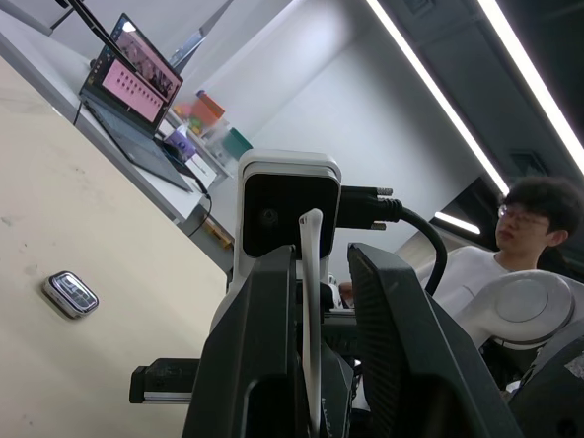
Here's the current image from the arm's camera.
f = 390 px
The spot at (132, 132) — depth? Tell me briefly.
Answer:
In this image, the depth of the spot at (132, 132) is roughly 1.009 metres.
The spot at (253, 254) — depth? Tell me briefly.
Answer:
In this image, the depth of the spot at (253, 254) is roughly 0.175 metres.
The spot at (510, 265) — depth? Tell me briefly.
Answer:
In this image, the depth of the spot at (510, 265) is roughly 0.986 metres.
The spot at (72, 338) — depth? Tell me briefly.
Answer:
In this image, the depth of the spot at (72, 338) is roughly 0.280 metres.
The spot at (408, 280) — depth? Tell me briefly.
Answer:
In this image, the depth of the spot at (408, 280) is roughly 0.074 metres.
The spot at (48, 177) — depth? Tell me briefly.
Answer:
In this image, the depth of the spot at (48, 177) is roughly 0.450 metres.
